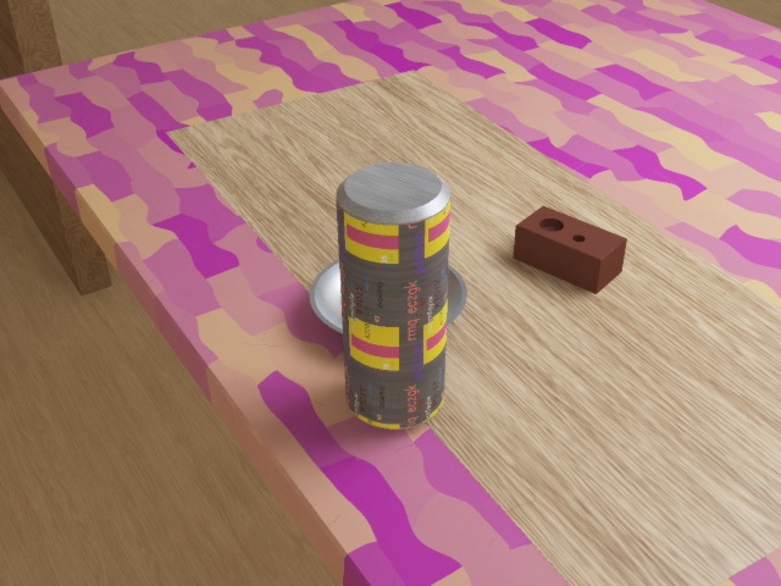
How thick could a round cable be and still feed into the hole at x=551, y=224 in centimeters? 1.6
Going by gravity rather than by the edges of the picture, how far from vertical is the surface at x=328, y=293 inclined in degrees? 48
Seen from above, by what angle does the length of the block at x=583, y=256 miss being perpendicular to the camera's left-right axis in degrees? 49
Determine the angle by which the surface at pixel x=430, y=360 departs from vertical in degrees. 0
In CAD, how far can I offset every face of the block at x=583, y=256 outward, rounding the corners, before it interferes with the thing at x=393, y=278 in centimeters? 12.8
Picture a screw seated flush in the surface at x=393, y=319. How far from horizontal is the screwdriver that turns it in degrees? 0
